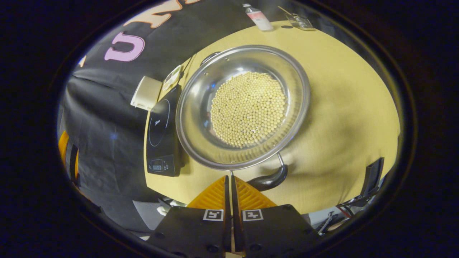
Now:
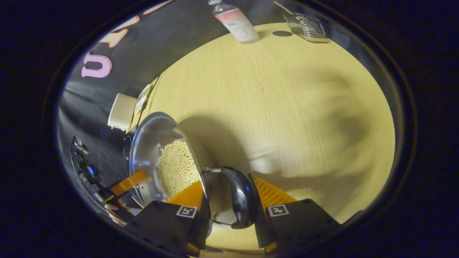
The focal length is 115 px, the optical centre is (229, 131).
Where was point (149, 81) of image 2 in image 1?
[179, 63]
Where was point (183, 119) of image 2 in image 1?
hidden
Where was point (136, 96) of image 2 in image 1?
[162, 79]
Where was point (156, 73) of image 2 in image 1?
[186, 57]
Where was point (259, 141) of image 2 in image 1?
hidden
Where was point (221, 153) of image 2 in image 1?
hidden
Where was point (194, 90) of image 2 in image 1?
hidden
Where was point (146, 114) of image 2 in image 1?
[182, 84]
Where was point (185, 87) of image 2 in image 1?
hidden
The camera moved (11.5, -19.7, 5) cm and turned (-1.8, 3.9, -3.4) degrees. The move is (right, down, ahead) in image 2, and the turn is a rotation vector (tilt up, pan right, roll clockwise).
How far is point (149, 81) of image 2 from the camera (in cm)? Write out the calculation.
In image 1: (179, 63)
Lens distortion: too large to triangulate
Depth: about 45.2 cm
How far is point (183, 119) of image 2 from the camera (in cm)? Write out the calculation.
In image 1: hidden, so can't triangulate
Depth: about 24.2 cm
